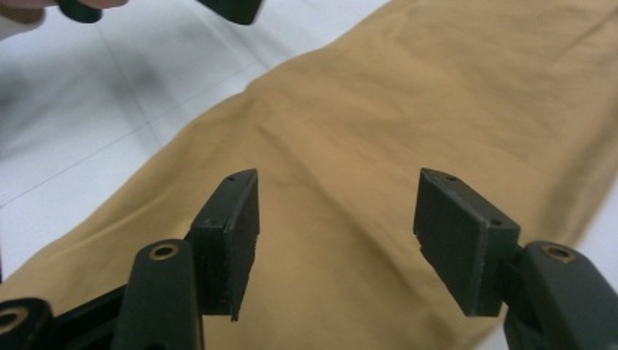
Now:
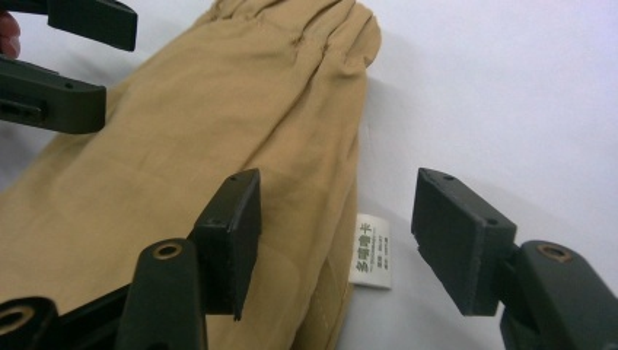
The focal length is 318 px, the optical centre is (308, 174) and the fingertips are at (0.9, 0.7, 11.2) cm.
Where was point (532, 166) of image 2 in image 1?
out of view
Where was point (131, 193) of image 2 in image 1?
[465, 50]
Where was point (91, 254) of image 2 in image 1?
[441, 80]
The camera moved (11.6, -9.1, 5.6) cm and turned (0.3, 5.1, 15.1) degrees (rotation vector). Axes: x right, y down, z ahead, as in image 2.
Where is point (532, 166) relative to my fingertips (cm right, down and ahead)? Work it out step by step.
In image 1: out of view, so can't triangulate
Depth by eye ≈ 12.8 cm
Right of the camera = (x − centre x) × depth ÷ focal length = (532 − 308) × 12.8 ÷ 318 = 9.0 cm
Down from the camera = (y − centre y) × depth ÷ focal length = (166 − 174) × 12.8 ÷ 318 = -0.3 cm
Offset = (right, down, depth) − fingertips = (9.0, -0.3, 12.8) − (0.9, 0.7, 11.2) = (8.1, -1.0, 1.6) cm
If I closed now, would that point be between the fingertips? no
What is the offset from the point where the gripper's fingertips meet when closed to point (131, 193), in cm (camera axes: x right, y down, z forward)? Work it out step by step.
In image 1: (465, 50)
Lens distortion: small
With the camera's turn undone = (465, 50) rotated by (-0.3, -5.1, -15.1) degrees = (396, 24)
Shift in x = 396 − 131 = 265 px
Pixels from centre = 396 − 308 = 88 px
Depth = (focal length × move right − pixels from centre × move ahead) ÷ shift = (318 × 11.6 − 88 × 5.6) ÷ 265 = (3688.8 − 492.8) ÷ 265 = 3196 ÷ 265 = 12.1 cm
Right of the camera = (x − centre x) × depth ÷ focal length = (131 − 308) × 12.1 ÷ 318 = -6.7 cm
Down from the camera = (y − centre y) × depth ÷ focal length = (193 − 174) × 12.1 ÷ 318 = 0.7 cm
Offset = (right, down, depth) − fingertips = (-6.7, 0.7, 12.1) − (0.9, 0.7, 11.2) = (-7.6, 0.0, 0.9) cm
If I closed now, would that point be between the fingertips? no
